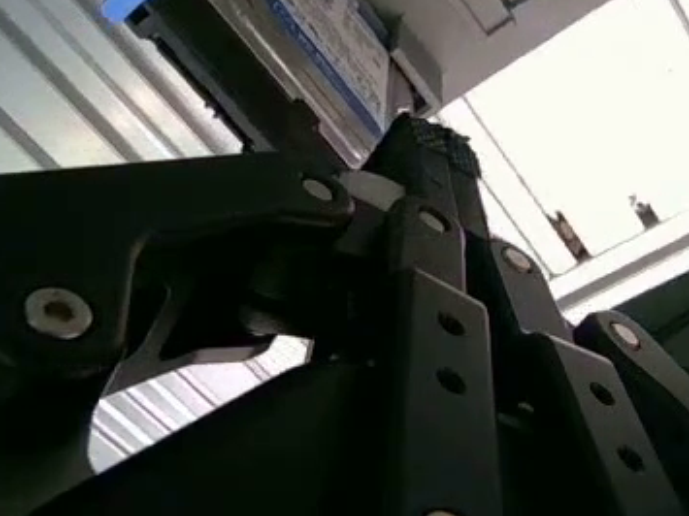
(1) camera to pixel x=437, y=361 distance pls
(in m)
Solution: 0.085
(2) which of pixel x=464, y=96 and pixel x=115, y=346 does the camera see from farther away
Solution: pixel x=464, y=96
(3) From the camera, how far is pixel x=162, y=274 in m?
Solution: 0.096
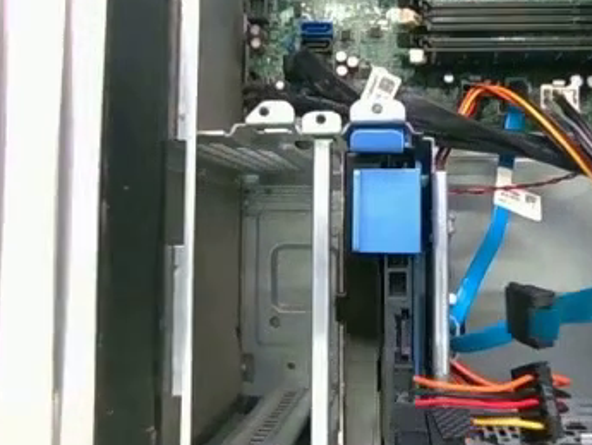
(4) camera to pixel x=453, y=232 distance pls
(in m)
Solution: 0.358
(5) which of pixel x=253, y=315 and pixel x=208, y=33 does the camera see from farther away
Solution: pixel x=253, y=315
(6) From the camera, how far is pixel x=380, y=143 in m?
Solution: 0.208
